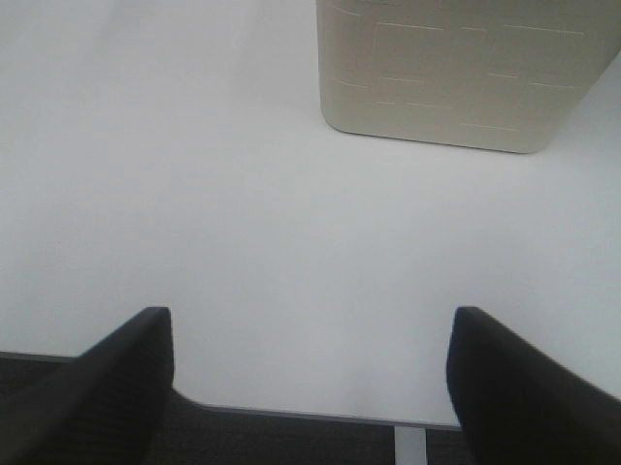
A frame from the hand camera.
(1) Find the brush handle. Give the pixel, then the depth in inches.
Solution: Brush handle not found
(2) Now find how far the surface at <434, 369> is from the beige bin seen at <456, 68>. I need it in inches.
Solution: 8.5 inches
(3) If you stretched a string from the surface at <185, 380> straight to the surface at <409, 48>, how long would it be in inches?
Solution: 11.0 inches
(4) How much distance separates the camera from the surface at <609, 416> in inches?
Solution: 2.9 inches
